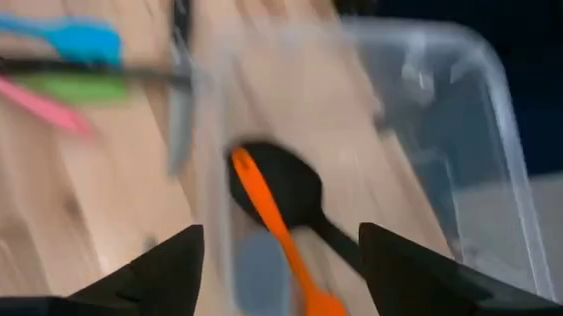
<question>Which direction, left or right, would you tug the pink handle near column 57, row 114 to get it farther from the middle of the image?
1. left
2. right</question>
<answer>1</answer>
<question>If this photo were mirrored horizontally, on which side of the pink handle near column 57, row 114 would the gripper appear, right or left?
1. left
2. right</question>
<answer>1</answer>
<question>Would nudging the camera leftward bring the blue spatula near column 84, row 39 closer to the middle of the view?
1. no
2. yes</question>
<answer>2</answer>
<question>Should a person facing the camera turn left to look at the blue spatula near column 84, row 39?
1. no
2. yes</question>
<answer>1</answer>
